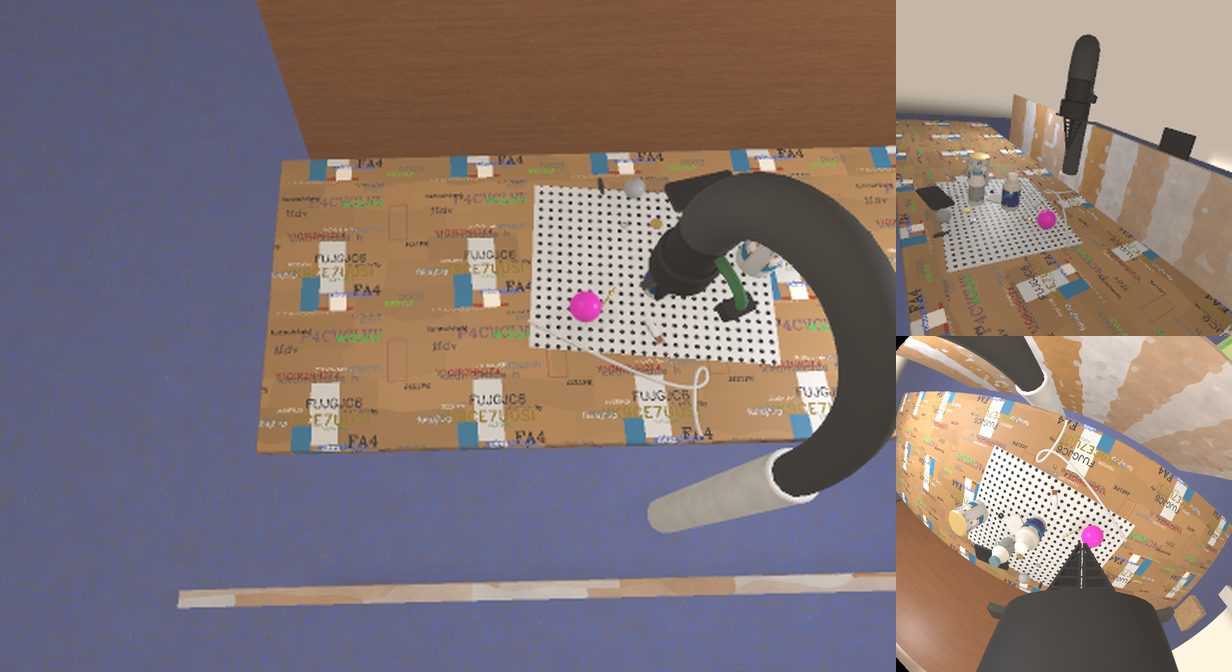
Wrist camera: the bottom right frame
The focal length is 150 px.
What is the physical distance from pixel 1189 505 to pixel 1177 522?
65mm

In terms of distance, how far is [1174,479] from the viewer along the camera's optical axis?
318 millimetres

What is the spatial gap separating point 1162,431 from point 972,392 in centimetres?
153.1

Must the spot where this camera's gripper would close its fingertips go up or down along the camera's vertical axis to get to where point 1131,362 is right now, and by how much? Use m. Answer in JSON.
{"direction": "up", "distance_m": 0.401}

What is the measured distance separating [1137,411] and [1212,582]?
240.9cm

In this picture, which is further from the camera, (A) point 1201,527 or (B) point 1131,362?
(A) point 1201,527

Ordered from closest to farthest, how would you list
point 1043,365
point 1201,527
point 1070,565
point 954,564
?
point 1070,565 < point 1201,527 < point 1043,365 < point 954,564

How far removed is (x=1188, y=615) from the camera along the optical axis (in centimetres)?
100.4

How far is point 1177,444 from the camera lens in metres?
0.525

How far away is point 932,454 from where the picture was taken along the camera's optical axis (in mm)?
400

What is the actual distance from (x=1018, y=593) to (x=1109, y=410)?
1052mm

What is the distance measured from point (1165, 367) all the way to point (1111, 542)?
19.04 inches

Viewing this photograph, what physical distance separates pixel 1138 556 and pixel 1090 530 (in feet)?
0.637

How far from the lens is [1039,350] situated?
291 mm

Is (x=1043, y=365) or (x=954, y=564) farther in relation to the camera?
(x=954, y=564)

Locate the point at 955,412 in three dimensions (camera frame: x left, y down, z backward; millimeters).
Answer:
(380, -309, -346)

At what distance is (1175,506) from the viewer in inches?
13.27

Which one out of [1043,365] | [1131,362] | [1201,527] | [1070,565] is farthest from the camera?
[1043,365]

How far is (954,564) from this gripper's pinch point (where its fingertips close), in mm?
841

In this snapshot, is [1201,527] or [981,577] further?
[981,577]

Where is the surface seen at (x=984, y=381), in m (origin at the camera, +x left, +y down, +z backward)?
(0.585, -0.847, -0.683)

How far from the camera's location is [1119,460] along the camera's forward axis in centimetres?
33.1

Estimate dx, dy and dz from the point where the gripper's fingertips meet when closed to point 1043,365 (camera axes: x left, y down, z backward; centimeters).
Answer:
(11.6, -57.4, -23.7)

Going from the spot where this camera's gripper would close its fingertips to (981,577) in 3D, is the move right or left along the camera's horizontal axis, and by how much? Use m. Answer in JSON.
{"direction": "left", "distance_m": 0.475}

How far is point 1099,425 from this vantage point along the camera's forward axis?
88.7 centimetres

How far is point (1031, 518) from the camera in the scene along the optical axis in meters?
0.378

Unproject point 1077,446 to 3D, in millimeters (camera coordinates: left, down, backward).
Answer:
(-31, -137, -336)
